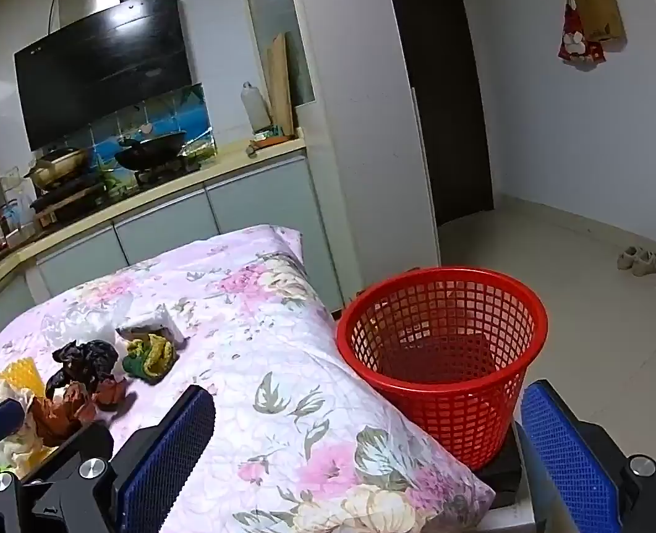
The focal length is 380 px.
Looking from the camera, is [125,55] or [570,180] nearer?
[125,55]

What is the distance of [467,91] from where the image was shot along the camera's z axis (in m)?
2.126

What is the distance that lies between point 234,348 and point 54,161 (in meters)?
1.387

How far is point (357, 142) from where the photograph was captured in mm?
1123

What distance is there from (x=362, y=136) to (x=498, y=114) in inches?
59.08

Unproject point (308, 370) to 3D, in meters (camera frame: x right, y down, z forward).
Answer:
(-0.016, 0.083, 0.300)

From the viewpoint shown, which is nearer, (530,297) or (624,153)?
(530,297)

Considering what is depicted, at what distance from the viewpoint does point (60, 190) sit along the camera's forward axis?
3.967ft

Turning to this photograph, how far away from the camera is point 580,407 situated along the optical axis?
0.872 m

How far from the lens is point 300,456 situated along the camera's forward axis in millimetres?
225

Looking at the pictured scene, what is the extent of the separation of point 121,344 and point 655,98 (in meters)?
1.992

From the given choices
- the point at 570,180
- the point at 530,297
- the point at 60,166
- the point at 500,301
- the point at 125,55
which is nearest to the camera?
the point at 530,297

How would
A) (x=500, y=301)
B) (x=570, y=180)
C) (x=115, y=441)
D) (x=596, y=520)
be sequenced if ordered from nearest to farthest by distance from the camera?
(x=596, y=520), (x=115, y=441), (x=500, y=301), (x=570, y=180)

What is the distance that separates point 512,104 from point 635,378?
1.751 metres

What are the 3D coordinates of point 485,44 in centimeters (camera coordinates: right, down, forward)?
(93.3, -140.2, 193.7)

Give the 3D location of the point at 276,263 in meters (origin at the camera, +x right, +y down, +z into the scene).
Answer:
(-0.073, -0.004, 0.537)

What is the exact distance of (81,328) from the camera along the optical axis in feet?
1.144

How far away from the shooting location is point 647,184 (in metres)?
1.315

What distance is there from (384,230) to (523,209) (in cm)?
146.8

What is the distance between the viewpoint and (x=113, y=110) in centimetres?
143.1

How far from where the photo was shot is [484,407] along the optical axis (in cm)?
29.5

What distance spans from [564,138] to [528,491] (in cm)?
196.2

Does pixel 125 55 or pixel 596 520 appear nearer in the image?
pixel 596 520
